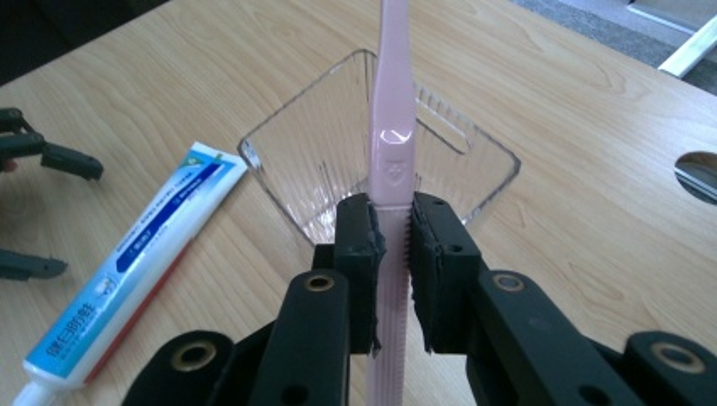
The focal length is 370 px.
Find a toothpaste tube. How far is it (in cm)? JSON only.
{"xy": [63, 362], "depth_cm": 21.3}
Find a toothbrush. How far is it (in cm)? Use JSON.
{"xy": [391, 156], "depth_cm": 8.6}
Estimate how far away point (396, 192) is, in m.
0.09
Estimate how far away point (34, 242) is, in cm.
29.5
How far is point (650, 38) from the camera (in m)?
1.19
